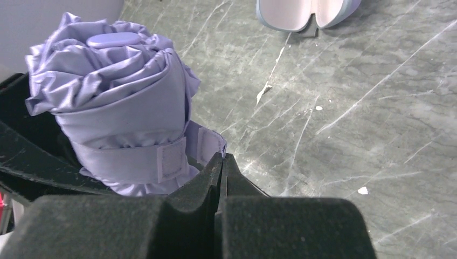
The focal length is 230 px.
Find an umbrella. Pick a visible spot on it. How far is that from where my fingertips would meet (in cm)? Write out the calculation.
Where the fingertips would meet: at (223, 158), depth ≈ 14.9 cm
Umbrella: at (115, 84), depth ≈ 9.7 cm
Ahead = object depth - fingertip depth = 9.7 - 14.9 = -5.2 cm
Right of the fingertips ≈ -4.3 cm
Down from the fingertips ≈ -3.7 cm
Straight-line distance = sqrt(ahead^2 + right^2 + down^2) = sqrt((-5.2)^2 + (-4.3)^2 + (-3.7)^2) = 7.7 cm
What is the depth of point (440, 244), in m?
0.215
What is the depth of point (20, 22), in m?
0.524
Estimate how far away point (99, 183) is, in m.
0.152
